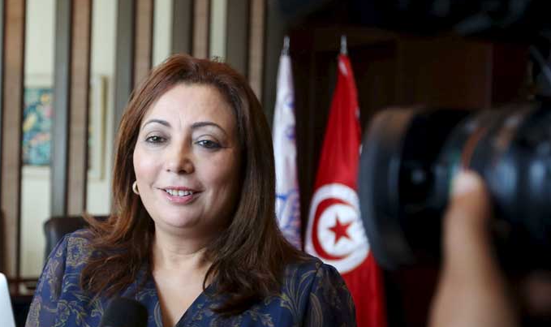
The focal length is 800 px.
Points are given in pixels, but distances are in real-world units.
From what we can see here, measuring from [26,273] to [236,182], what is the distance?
3459 mm

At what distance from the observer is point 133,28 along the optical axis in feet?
12.3

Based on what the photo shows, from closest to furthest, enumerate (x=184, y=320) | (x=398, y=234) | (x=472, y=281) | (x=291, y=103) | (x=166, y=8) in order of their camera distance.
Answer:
(x=472, y=281) → (x=398, y=234) → (x=184, y=320) → (x=291, y=103) → (x=166, y=8)

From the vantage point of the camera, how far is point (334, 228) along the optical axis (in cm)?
339

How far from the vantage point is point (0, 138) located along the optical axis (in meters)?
3.62

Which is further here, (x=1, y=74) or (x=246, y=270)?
(x=1, y=74)

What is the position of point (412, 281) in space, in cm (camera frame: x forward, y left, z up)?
(348, -60, -51)

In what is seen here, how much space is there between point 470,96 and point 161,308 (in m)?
1.47

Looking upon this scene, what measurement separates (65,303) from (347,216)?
1628mm

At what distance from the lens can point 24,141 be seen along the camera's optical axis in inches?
194

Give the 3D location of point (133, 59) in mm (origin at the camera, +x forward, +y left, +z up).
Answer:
(3753, 662, 484)

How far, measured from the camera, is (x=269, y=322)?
188 cm

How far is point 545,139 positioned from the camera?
61cm

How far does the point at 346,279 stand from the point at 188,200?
1.59 meters

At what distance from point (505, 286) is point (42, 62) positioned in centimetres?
498

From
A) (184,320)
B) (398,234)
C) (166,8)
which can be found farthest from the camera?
(166,8)

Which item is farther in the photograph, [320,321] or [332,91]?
[332,91]

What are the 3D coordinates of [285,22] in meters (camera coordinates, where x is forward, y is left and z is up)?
(0.68, -0.01, 0.12)

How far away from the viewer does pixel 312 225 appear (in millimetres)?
3452

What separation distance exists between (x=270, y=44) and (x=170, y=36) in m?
0.49

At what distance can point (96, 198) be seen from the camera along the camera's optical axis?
17.3 feet

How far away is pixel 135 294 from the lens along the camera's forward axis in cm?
194

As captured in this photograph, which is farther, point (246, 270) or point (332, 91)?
point (332, 91)
